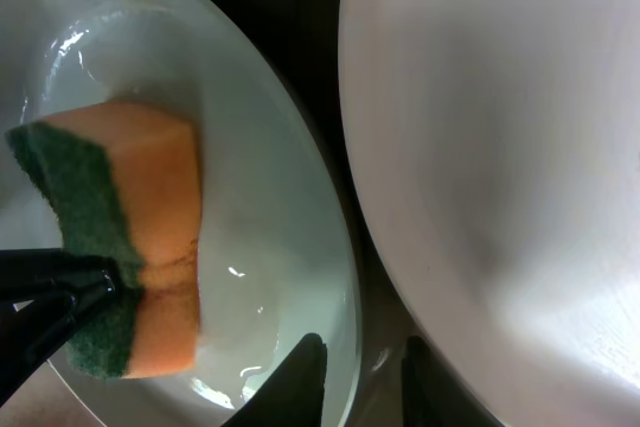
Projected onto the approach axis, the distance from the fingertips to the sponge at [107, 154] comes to 1.3 in.
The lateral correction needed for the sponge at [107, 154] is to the left.
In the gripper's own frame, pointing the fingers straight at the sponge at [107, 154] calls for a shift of 2.8 in left and 1.6 in up.
